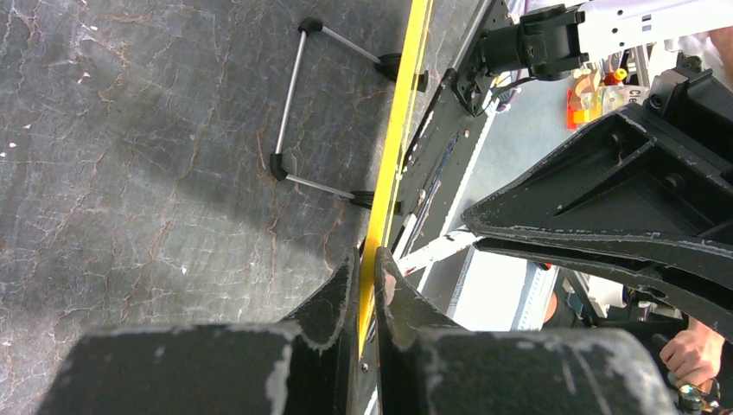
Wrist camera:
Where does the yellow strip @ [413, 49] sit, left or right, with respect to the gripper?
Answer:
right
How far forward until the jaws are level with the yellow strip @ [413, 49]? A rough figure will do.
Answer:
7cm
